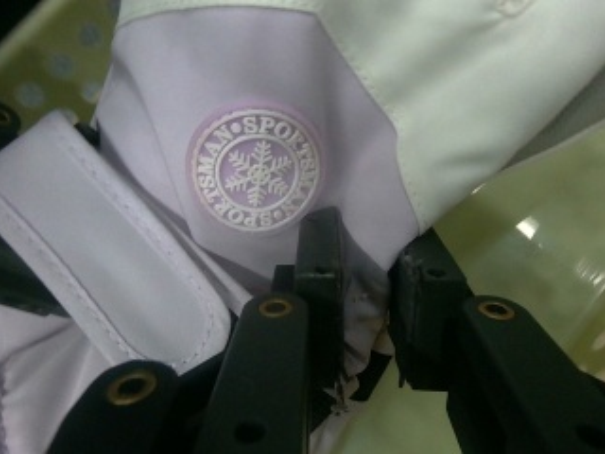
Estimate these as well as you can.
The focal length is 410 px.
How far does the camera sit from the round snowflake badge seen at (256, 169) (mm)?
I'd estimate 80 mm.
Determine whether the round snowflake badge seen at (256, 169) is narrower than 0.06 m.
yes
